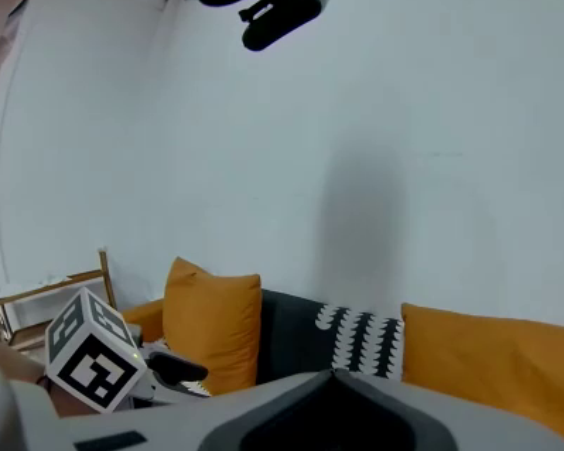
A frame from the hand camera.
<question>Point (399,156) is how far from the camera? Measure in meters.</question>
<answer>0.382 m</answer>
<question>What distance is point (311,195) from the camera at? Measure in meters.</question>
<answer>0.521 m</answer>
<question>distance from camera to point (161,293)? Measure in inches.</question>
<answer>44.5 in</answer>
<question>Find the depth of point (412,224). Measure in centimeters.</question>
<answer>36.9 cm</answer>
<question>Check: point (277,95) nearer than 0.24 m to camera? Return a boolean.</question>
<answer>false</answer>
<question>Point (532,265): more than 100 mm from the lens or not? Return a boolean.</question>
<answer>true</answer>
